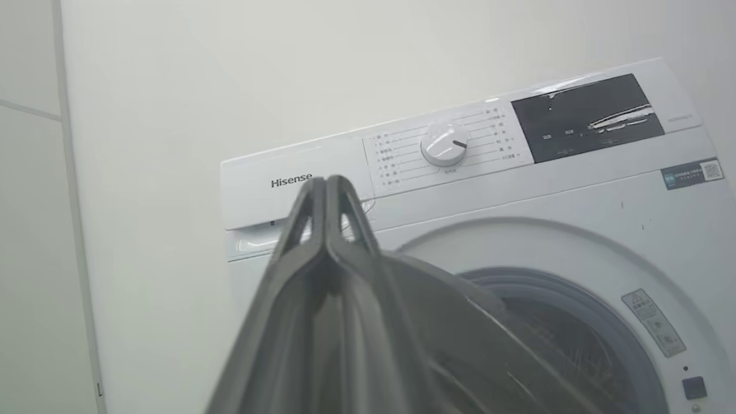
> Quick one: the spot at pixel 560,53 or the black display panel @ 589,118, which is farther out from the camera?
spot at pixel 560,53
> What's the z-distance of the white round dial @ 441,145 from the camera (cm)?
49.7
> the spot at pixel 611,194 or the spot at pixel 426,21 nearer to camera
spot at pixel 611,194
> How far away from the viewer does the spot at pixel 28,320 sit (cm)?
95.3
